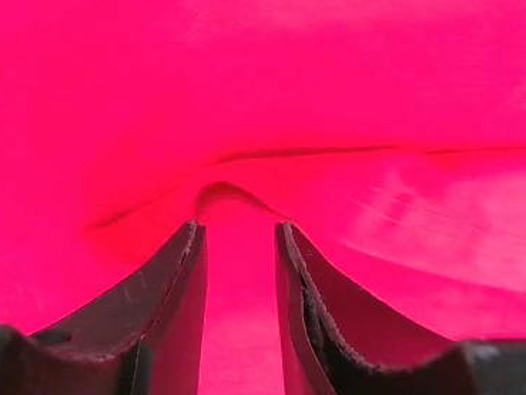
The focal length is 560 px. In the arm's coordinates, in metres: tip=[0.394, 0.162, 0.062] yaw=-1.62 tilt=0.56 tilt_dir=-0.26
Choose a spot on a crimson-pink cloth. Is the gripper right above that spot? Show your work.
Crimson-pink cloth: pixel (69, 36)
Spot straight below the gripper: (222, 179)
Gap right in the image ~ -0.045 m
Gap up in the image ~ 0.048 m
Image right, in the arm's axes = (cos(yaw), sin(yaw)) = (cos(-1.62), sin(-1.62)) = (-0.049, -0.999)
Image up, in the arm's axes = (-sin(yaw), cos(yaw)) = (0.999, -0.049)
Move = gap right * image right + gap up * image up = -0.045 * (-0.049, -0.999) + 0.048 * (0.999, -0.049) = (0.050, 0.043) m
New position = tip + move = (0.394, 0.162) + (0.050, 0.043) = (0.444, 0.205) m
Distance to move = sqrt(0.050**2 + 0.043**2) = 0.066 m
Lined up (within 0.02 m)? 0.066 >= 0.02, so no
